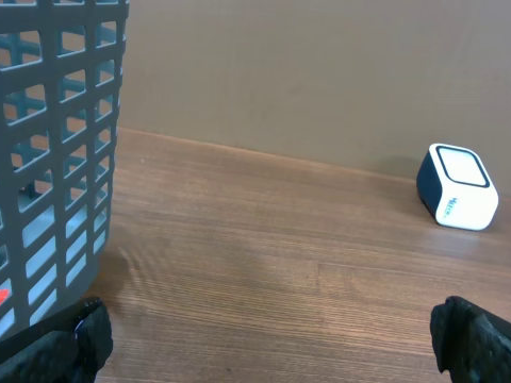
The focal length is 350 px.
Seen from the hand camera, aiming at the grey basket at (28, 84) calls for a shift up.
To be in line with the grey basket, the fingertips should slide 10.7 centimeters left.
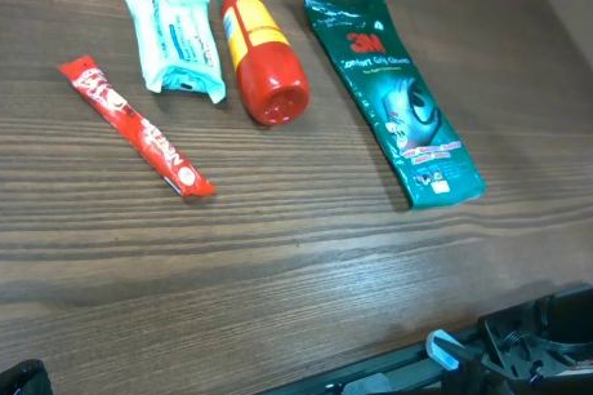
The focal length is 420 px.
Seen from the hand camera, aiming at the packet at (177, 44) calls for a shift up.
To be in line with the red sachet, the fingertips should slide 8.8 centimeters left.
